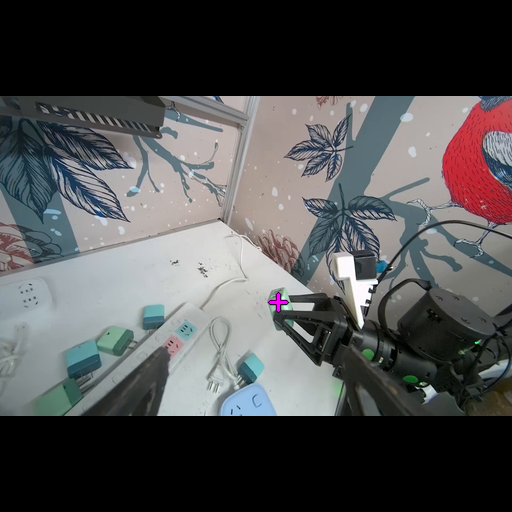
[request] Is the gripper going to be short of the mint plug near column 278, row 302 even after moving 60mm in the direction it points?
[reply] Yes.
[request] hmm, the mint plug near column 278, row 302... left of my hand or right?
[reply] Right for the mint plug near column 278, row 302.
